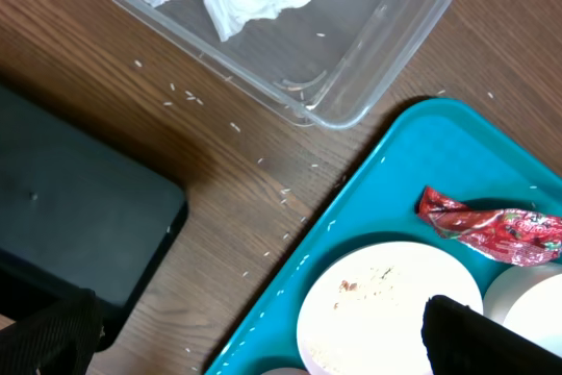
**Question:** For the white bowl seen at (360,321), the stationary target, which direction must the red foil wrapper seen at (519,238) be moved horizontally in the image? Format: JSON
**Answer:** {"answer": "left"}

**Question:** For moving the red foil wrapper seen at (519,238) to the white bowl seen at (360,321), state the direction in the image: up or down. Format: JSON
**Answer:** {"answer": "down"}

